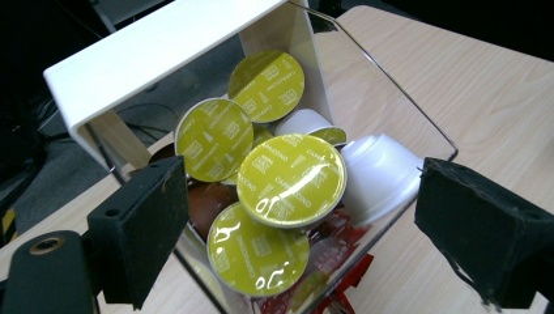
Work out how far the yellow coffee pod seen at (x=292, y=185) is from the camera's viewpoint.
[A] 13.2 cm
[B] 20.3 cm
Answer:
[A]
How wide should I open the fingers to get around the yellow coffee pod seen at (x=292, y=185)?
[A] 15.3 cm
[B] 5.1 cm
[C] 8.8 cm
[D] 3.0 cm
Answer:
[B]
